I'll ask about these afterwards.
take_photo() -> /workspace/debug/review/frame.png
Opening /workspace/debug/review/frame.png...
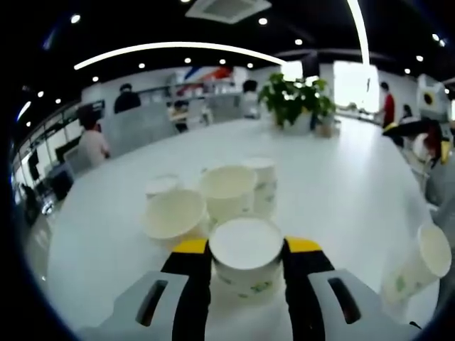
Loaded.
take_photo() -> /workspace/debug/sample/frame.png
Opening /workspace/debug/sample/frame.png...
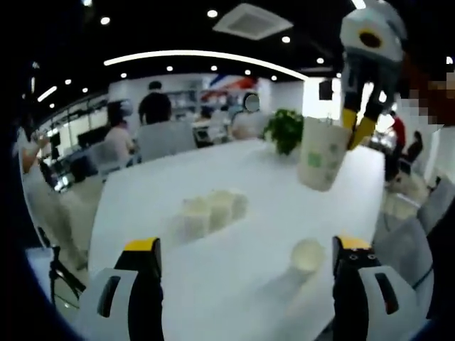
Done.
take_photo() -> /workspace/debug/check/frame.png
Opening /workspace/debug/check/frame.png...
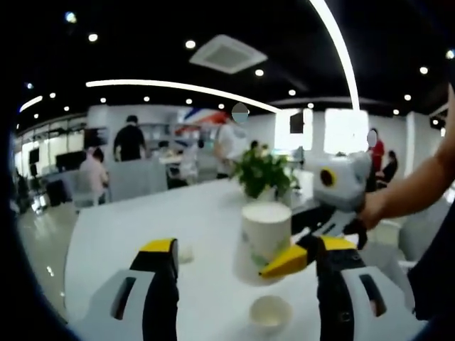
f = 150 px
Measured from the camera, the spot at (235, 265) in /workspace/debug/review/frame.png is 3 inches away.
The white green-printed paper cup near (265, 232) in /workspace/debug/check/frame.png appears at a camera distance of 5 inches.
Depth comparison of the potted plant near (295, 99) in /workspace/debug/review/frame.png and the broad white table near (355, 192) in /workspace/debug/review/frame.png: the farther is the potted plant.
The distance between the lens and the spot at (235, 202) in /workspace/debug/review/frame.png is 6 inches.
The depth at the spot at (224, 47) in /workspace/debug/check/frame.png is 61 inches.
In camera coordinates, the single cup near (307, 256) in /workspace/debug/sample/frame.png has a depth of 9 inches.
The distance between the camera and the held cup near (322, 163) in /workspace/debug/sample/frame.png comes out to 6 inches.
